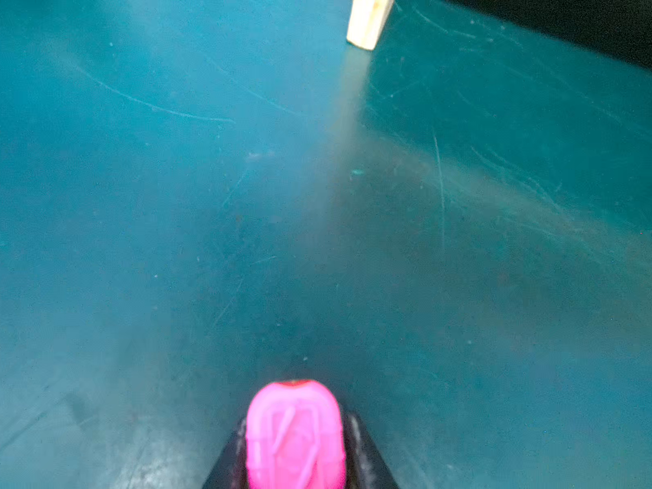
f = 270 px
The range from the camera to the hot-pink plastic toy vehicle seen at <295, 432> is 0.07 meters.
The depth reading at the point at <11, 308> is 0.09 meters.
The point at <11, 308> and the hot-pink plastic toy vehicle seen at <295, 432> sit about 0.12 meters from each other.
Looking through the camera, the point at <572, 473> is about 0.10 meters away.
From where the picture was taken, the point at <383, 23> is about 0.14 meters away.
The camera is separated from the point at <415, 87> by 0.14 meters.
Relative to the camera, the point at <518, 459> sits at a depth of 0.10 meters.
